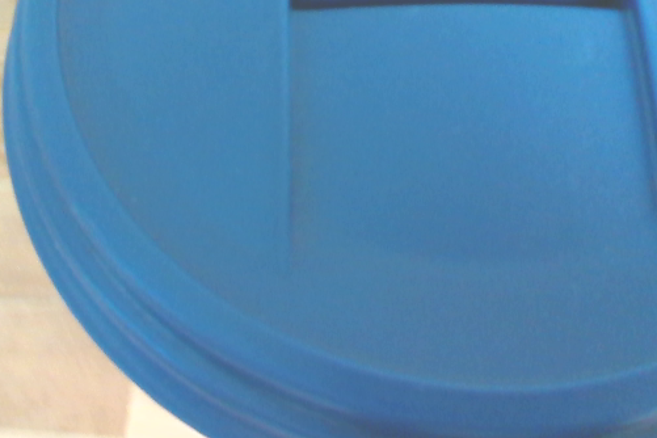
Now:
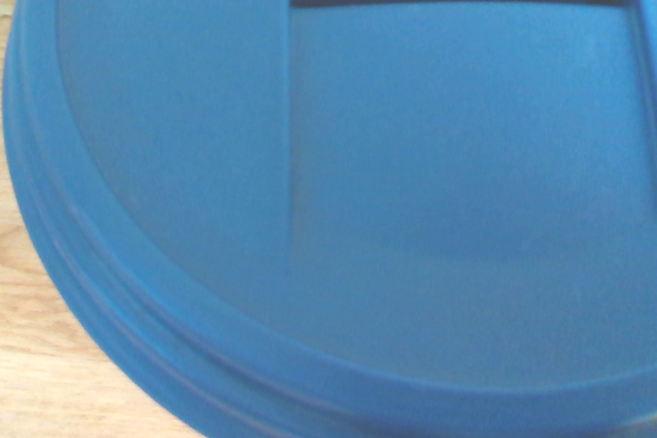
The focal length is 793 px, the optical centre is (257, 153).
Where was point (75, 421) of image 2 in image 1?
[12, 230]
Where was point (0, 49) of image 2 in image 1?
out of view
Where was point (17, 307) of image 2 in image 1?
out of view
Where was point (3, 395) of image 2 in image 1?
out of view
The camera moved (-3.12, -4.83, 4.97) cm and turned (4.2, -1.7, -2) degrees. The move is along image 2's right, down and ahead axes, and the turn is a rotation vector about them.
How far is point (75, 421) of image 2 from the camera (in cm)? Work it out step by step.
Same point in image 1: (12, 230)
Lens distortion: small
With the camera's turn undone = (12, 230) rotated by (-4.2, 1.7, 2) degrees = (32, 280)
Parallax in y = 280 - 421 = -141 px
Pixels from centre = 280 - 153 = 127 px
Depth = (focal length · move down - pixels from centre · move ahead) / parallax = (793 · (-4.83) - 127 · 4.97) / (-141) = (-3830.19 - 631.19) / (-141) = -4461.38 / (-141) = 31.6 cm
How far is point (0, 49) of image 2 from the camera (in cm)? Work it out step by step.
Same point in image 1: out of view, so can't triangulate
Depth ≈ 39.6 cm
